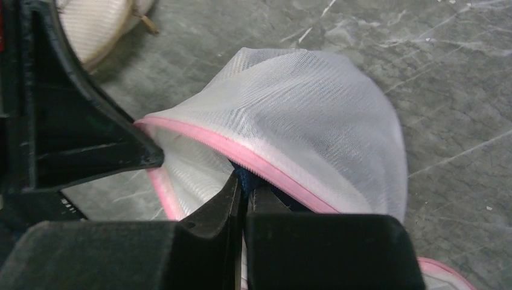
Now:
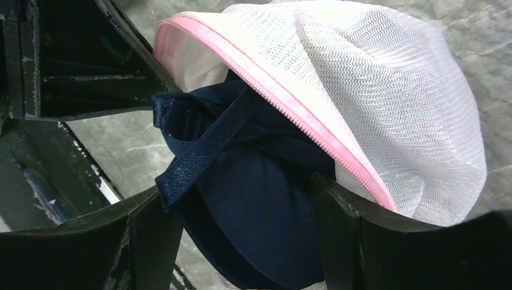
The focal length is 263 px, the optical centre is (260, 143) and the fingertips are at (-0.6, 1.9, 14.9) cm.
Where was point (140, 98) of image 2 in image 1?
[124, 161]
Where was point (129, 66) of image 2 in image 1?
[112, 136]
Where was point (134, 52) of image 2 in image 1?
[115, 124]
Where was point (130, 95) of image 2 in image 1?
[114, 159]
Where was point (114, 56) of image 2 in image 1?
[98, 130]
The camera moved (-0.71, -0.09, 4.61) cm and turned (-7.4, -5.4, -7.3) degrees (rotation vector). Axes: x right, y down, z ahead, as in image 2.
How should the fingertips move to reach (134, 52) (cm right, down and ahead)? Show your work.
In image 1: (115, 124)
Lens distortion: small
Corrected for the turn = (115, 124) rotated by (7.4, 5.4, 7.3) degrees = (149, 75)
Parallax in y = 75 - 52 = 23 px
Pixels from centre = 75 - 143 = -68 px
Depth = (focal length * move down - pixels from centre * move ahead) / parallax = (263 * (-0.09) - (-68) * 4.61) / 23 = (-23.67 - (-313.48)) / 23 = 289.81 / 23 = 12.6 cm
Right of the camera = (x - centre x) * depth / focal length = (134 - 260) * 12.6 / 263 = -6.0 cm
Down from the camera = (y - centre y) * depth / focal length = (52 - 143) * 12.6 / 263 = -4.4 cm
Offset = (right, down, depth) - fingertips = (-6.0, -4.4, 12.6) - (-0.6, 1.9, 14.9) = (-5.4, -6.3, -2.3) cm
Between the fingers? no
